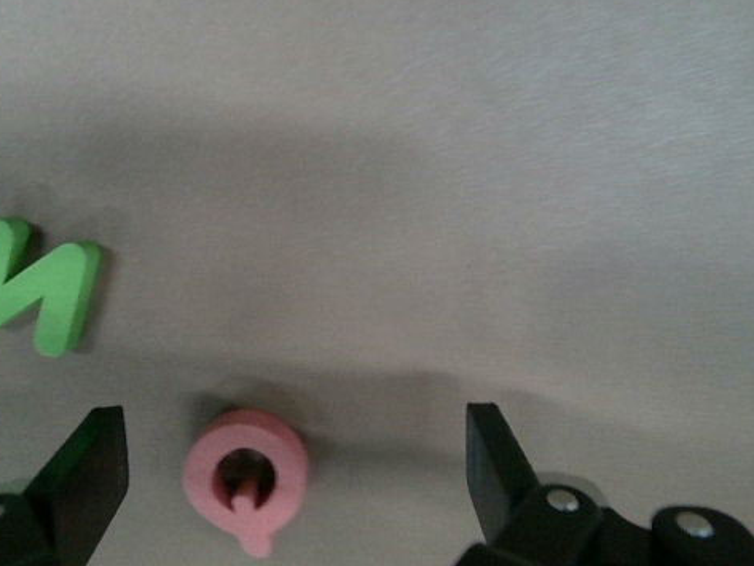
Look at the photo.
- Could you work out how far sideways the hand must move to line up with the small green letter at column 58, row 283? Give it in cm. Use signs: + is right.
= -6.2
